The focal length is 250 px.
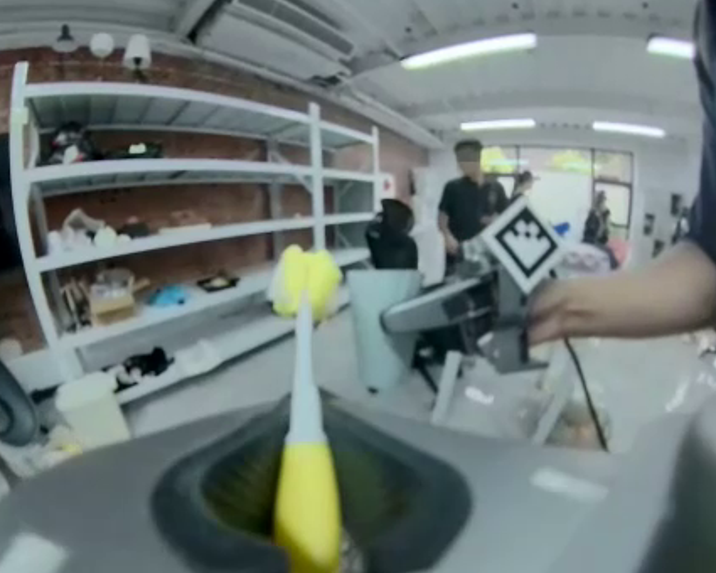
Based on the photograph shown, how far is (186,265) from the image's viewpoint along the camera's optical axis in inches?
66.80

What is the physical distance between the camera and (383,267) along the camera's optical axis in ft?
4.294

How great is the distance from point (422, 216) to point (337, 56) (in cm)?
323.0

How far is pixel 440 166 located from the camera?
5.139 m

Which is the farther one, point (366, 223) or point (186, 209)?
point (366, 223)

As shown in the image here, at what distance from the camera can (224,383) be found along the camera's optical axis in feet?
4.834

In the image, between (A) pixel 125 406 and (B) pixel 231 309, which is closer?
(A) pixel 125 406

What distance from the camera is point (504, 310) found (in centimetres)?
22.8

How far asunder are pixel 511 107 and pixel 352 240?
10.067 feet

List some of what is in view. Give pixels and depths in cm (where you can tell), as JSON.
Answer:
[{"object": "cup", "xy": [378, 324]}, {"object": "brush", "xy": [307, 494], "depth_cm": 7.2}]

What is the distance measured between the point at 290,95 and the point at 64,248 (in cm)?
246.3

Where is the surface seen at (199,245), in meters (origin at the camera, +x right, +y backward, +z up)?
(-1.264, -1.767, 0.334)

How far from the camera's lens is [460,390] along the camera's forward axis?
5.385 ft

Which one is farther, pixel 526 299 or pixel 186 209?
pixel 186 209

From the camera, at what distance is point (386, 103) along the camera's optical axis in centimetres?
350.6

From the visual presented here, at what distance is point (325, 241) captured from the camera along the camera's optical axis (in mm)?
2993

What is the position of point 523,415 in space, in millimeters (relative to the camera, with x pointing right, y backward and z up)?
(1049, -1422, -788)

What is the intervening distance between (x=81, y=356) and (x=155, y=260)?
89.4 cm
